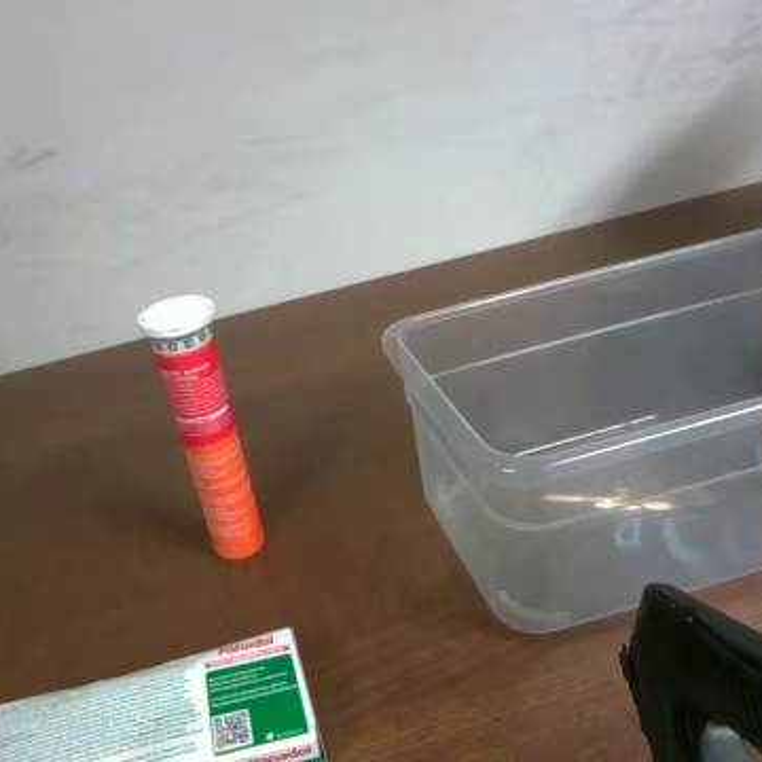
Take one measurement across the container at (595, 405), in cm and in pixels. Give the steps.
True span ≈ 16.3 cm
Edges: (675, 250), (757, 569)
Span in pixels = √((757 - 675)² + (569 - 250)²) = 329 px
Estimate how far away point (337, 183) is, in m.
0.615
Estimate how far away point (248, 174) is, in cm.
59.4
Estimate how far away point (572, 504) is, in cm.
24.5
